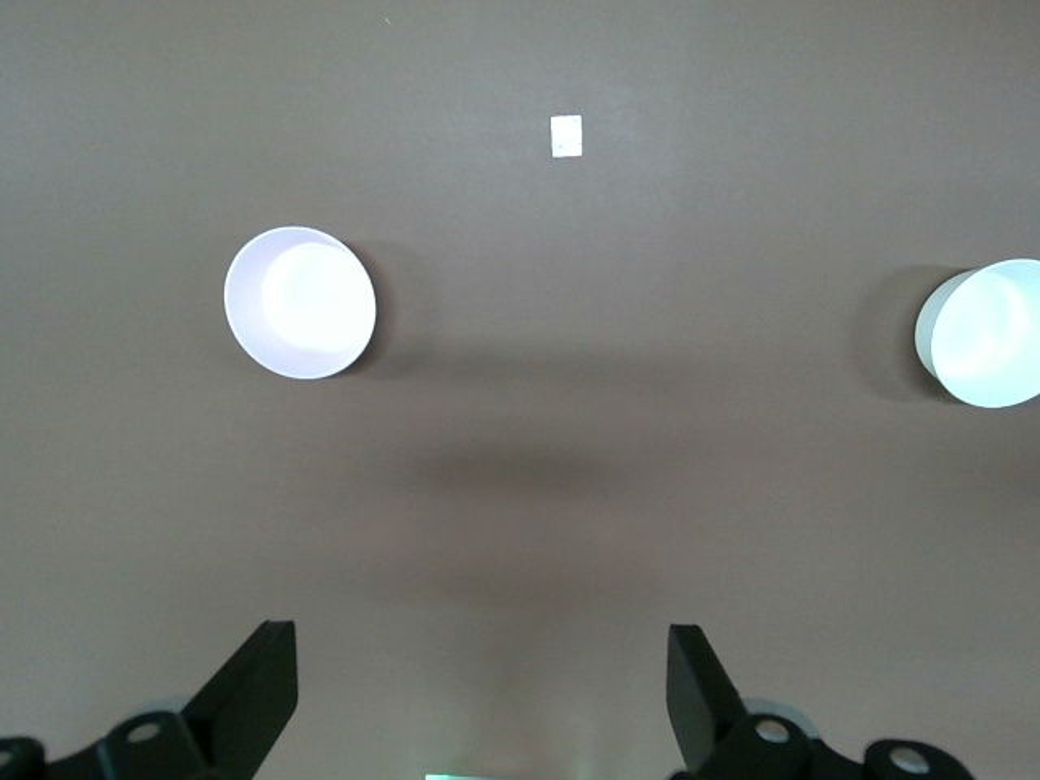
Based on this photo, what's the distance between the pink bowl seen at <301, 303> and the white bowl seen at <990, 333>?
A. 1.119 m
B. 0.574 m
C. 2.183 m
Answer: B
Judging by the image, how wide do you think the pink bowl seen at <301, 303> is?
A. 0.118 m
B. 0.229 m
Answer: A
